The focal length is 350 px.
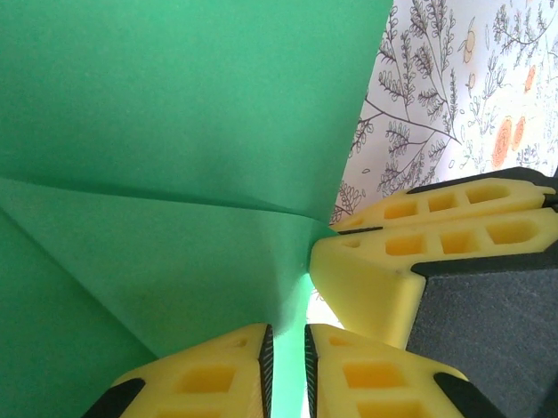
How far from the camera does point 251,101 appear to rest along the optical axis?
0.08 meters

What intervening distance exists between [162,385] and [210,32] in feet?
0.22

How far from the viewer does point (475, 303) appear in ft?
0.24

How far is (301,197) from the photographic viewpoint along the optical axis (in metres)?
0.10

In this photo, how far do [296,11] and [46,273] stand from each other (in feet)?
0.25

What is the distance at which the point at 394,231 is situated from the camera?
0.10m

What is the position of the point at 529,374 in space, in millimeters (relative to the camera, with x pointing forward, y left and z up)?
(76, -56, -37)

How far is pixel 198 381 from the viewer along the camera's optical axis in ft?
0.23

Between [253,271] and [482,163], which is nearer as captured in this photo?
[253,271]

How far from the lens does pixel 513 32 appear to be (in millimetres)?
196

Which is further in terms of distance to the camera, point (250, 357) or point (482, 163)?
point (482, 163)

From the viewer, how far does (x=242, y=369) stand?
0.07 metres

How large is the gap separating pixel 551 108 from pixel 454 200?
12.49 inches

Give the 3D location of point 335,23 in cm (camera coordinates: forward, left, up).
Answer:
(9.2, -1.5, 5.0)

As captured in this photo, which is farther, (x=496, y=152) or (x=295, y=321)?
(x=496, y=152)

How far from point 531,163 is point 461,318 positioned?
328 mm

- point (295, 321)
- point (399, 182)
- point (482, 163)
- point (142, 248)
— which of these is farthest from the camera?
point (482, 163)

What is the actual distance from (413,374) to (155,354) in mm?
53

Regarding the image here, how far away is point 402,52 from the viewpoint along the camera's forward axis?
0.12 metres

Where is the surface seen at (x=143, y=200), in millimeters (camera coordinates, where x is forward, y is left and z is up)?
(65, 25, 2)

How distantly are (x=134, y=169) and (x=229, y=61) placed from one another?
0.03m

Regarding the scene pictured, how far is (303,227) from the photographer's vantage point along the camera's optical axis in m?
0.10

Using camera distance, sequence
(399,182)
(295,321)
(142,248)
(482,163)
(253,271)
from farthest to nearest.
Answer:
1. (482,163)
2. (399,182)
3. (295,321)
4. (253,271)
5. (142,248)
